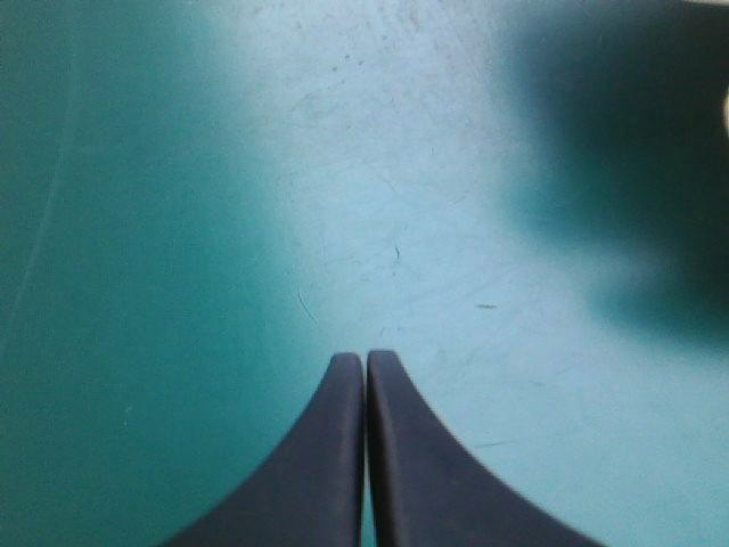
From where the camera sits, does point (x=578, y=41) lie nearer than point (x=76, y=454)?
=> No
Which has the larger distance to the camera, point (x=434, y=353) or point (x=469, y=31)? Use a full sentence.
=> Given point (x=434, y=353) and point (x=469, y=31), the farther one from the lens is point (x=469, y=31).
How far is point (x=457, y=437) from where the picture was taken, in centimetres? Tell me briefly.
=> The depth at point (x=457, y=437) is 24.5 centimeters.
